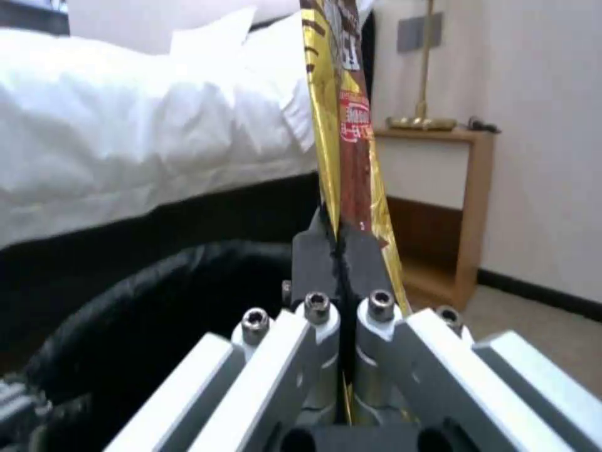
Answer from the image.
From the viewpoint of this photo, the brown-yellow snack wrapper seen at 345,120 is 14.1 cm away.
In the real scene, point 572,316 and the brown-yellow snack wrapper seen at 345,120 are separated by 125.4 cm, point to point.
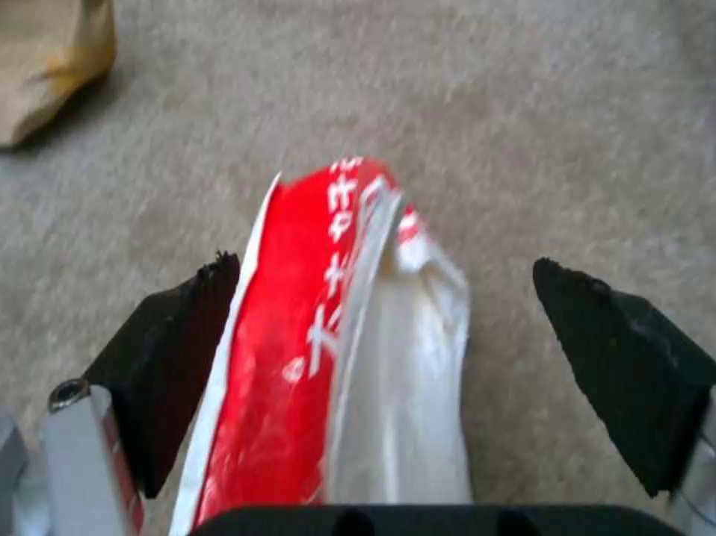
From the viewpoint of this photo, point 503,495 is 12.7 cm away.
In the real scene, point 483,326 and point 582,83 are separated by 15.3 cm, point to point.
